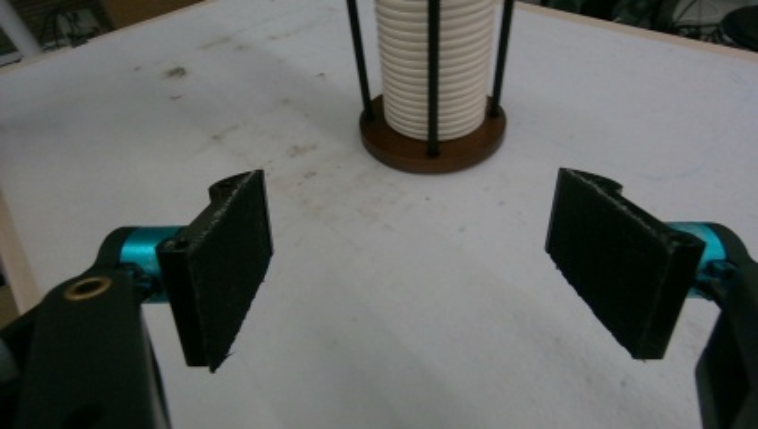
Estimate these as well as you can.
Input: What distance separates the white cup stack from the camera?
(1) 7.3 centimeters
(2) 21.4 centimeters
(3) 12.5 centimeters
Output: 2
